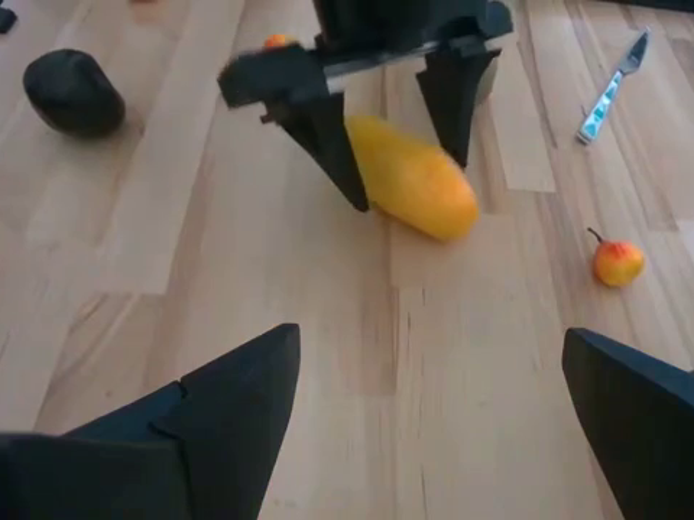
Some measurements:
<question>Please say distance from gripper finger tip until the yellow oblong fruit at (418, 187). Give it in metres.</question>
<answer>0.192 m</answer>
